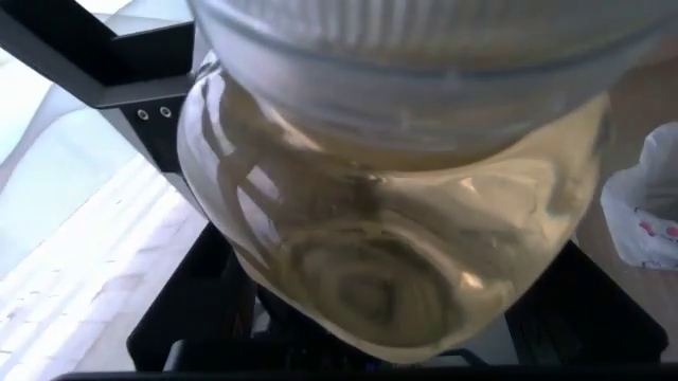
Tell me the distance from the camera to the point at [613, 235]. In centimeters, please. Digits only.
50.9
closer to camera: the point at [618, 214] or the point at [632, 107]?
point at [618, 214]
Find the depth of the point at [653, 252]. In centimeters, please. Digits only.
46.5
